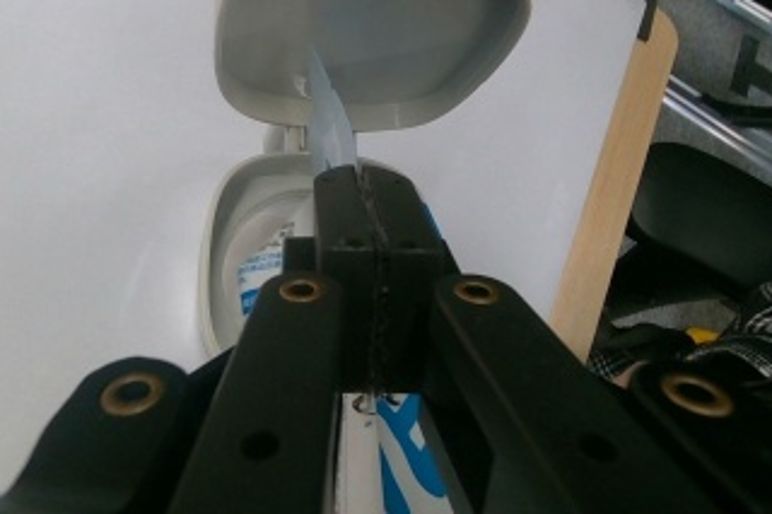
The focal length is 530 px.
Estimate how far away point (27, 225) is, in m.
0.241
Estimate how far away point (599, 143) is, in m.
0.336
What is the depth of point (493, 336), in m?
0.069
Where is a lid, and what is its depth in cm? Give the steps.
Location: (406, 3)
Edge pixels: (218, 32), (519, 32)
Span in the image = 519 - 218 = 301 px
True span ~ 7.5 cm
Depth = focal length * true span / span in the image = 530 * 7.5 / 301 = 13.2 cm
